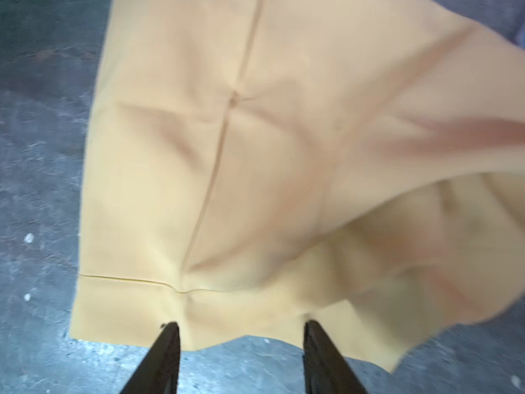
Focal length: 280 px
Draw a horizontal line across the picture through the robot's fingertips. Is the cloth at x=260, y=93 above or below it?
above
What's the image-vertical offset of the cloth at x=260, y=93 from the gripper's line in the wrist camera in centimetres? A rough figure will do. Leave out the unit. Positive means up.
5
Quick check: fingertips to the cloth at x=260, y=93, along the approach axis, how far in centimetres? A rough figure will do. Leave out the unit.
14
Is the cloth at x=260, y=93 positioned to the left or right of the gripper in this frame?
right
